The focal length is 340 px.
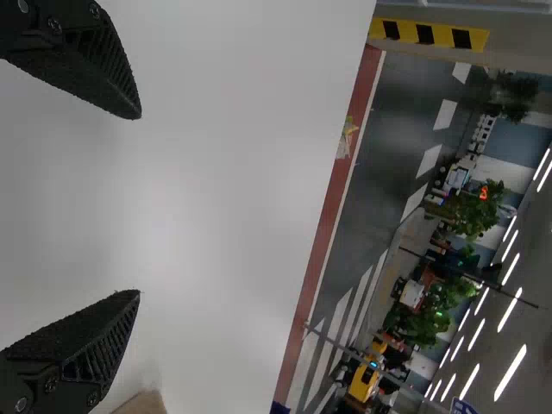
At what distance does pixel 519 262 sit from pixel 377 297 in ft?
13.46

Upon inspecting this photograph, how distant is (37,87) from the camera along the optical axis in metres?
0.19

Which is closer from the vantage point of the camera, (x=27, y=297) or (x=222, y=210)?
(x=27, y=297)

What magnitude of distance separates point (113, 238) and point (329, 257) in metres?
3.61

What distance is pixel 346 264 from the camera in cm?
448.5

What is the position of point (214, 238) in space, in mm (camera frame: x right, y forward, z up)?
(-70, 391, -40)

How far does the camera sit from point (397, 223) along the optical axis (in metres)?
6.51

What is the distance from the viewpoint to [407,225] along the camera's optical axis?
719.4 cm

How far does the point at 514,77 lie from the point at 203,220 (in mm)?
14617

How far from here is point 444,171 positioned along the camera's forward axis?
916.4 centimetres

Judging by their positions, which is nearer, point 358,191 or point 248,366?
point 248,366

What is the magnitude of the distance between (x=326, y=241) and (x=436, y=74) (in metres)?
3.11

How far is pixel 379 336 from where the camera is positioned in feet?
28.27

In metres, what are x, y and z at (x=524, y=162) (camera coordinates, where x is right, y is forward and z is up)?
(9.232, 12.409, 1.524)

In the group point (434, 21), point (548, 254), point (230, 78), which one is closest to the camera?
point (230, 78)

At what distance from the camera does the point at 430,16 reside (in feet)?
5.81

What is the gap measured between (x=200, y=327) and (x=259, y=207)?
0.567 feet

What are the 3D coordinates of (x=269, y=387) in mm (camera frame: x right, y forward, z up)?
(-13, 757, -414)

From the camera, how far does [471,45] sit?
68.45 inches

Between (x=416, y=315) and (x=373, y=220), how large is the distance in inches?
287.44

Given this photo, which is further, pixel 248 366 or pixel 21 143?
pixel 248 366

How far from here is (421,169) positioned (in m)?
6.48

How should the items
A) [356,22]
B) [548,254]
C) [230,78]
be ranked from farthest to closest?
[548,254] → [356,22] → [230,78]
